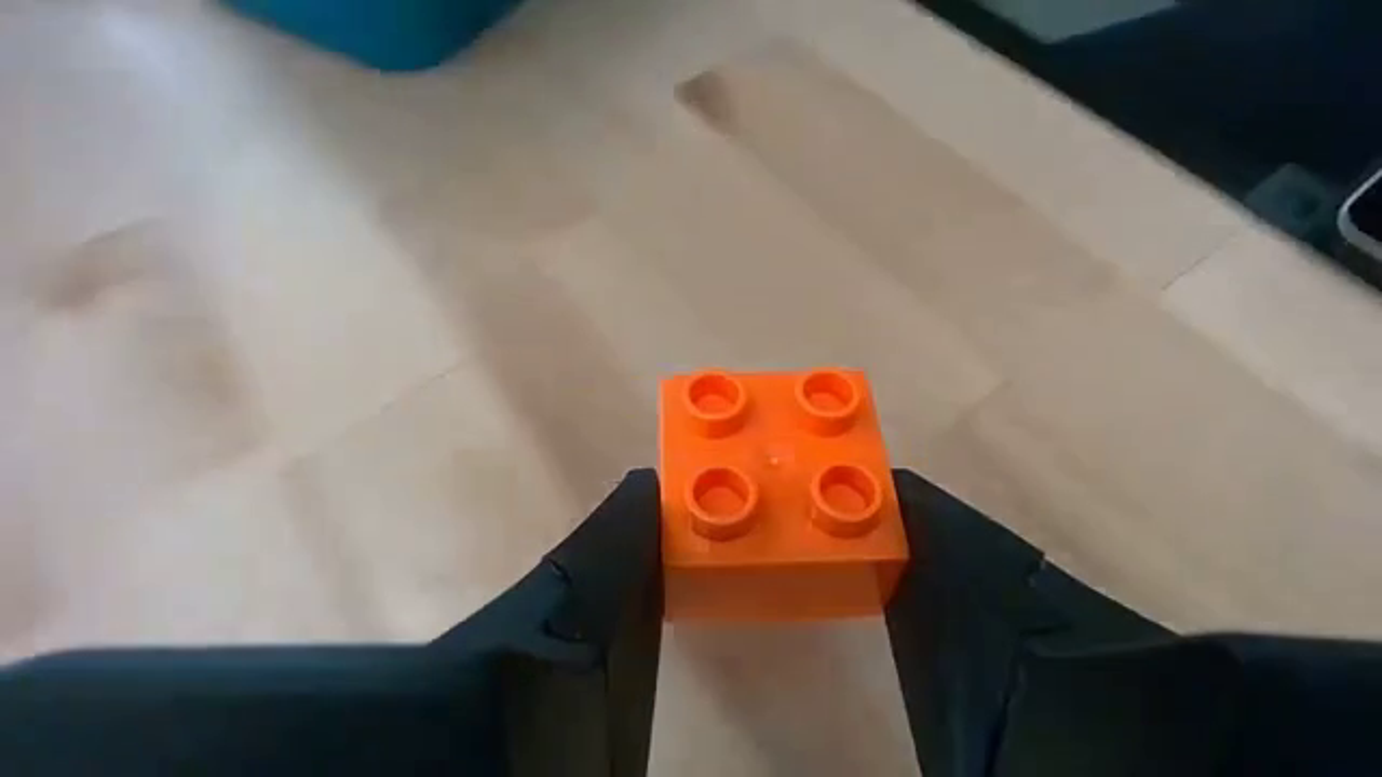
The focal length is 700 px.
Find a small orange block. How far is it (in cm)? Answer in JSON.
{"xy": [784, 538], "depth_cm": 8.9}
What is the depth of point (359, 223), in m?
0.184
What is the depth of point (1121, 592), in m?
0.132
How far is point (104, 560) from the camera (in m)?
0.137
